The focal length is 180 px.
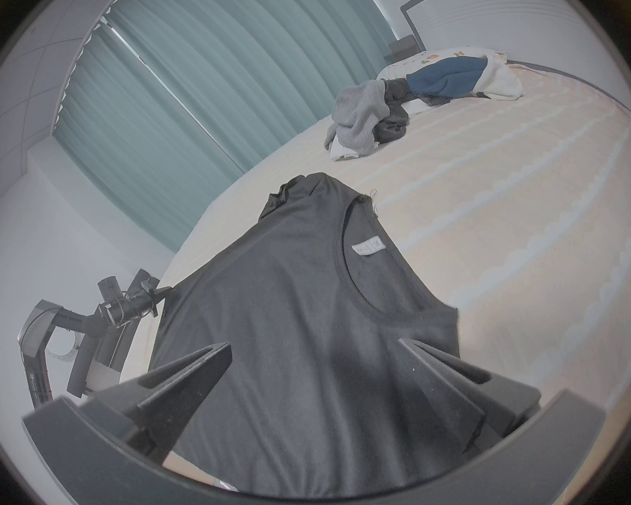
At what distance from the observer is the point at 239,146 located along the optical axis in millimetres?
1345

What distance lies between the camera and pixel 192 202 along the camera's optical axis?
1664mm

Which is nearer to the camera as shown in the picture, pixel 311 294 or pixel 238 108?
pixel 311 294

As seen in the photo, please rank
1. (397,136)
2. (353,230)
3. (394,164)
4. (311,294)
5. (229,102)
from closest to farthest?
(311,294) → (353,230) → (394,164) → (397,136) → (229,102)

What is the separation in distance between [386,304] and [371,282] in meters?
0.027

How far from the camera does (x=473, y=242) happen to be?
0.133 meters

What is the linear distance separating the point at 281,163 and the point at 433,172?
648mm

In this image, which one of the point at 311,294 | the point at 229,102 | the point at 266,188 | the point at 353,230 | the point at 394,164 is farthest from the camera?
the point at 229,102

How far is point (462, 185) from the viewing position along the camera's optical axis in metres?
0.172

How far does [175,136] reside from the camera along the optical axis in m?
1.174

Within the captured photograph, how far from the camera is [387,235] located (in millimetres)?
193

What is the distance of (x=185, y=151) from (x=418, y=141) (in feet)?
6.047

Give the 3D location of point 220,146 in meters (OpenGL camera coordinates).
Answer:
(-0.816, 0.918, -1.315)

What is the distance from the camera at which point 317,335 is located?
0.161 m

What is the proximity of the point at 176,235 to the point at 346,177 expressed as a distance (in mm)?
2466

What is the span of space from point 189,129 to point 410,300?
1.888 metres

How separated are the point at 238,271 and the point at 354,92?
1.491 ft

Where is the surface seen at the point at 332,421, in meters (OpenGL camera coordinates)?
(0.014, -0.126, -0.105)

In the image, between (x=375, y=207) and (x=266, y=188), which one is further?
(x=266, y=188)

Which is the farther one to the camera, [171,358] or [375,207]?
[171,358]

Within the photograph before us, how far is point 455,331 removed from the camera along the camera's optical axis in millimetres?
105

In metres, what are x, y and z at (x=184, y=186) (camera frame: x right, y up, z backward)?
(-1.321, 0.676, -1.521)

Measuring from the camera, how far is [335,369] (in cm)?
13.3
